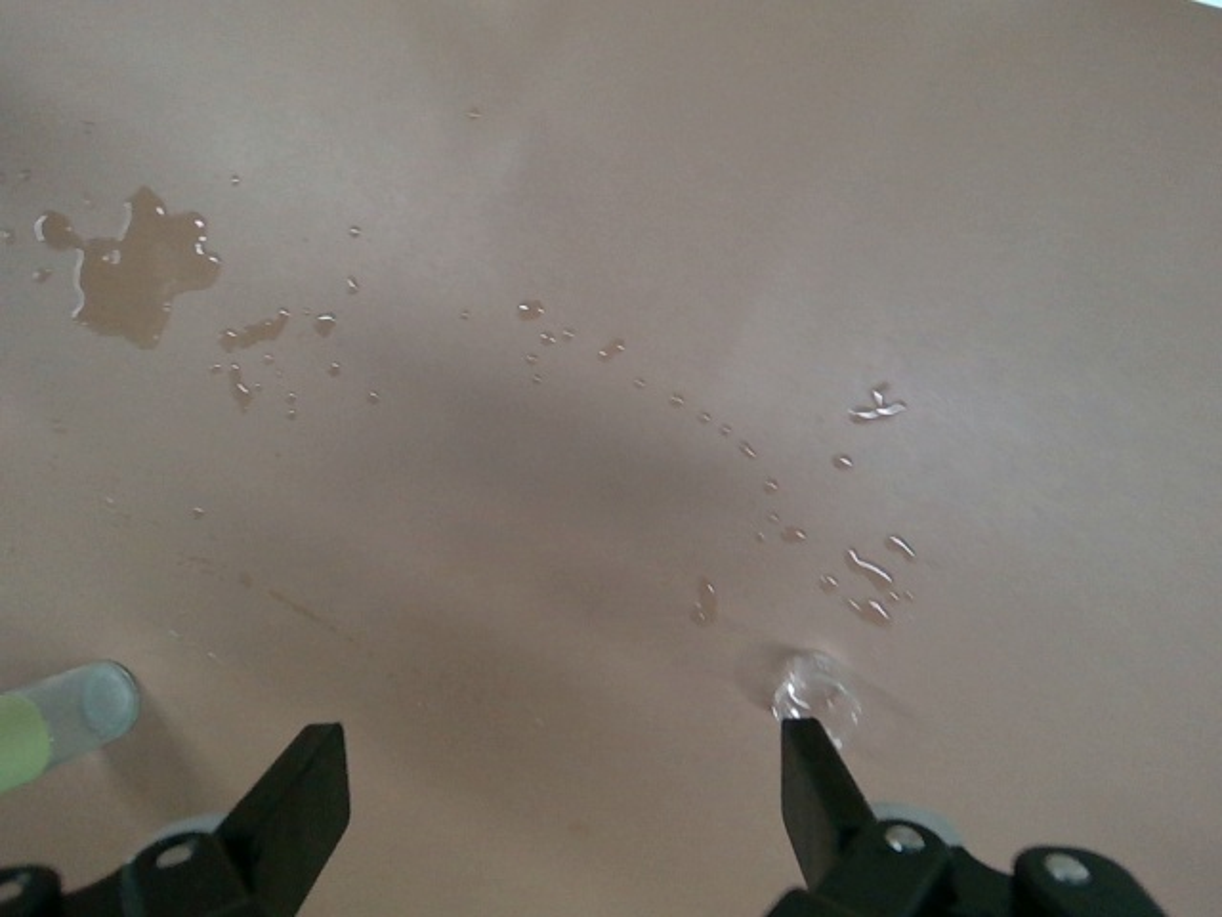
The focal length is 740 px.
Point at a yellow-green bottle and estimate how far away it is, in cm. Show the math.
Pixel: (58, 717)
Endpoints: (44, 678), (76, 756)
Size in the image = sqrt((76 - 44)^2 + (756 - 678)^2) = 84 px
Real size ≈ 7.0 cm
Distance from the camera = focal length * real size / size in the image = 740 * 7.0 / 84 = 61.7 cm
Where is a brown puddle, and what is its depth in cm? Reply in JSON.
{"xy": [138, 268], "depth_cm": 63.8}
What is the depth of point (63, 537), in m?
0.674
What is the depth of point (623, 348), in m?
0.539
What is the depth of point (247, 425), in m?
0.619
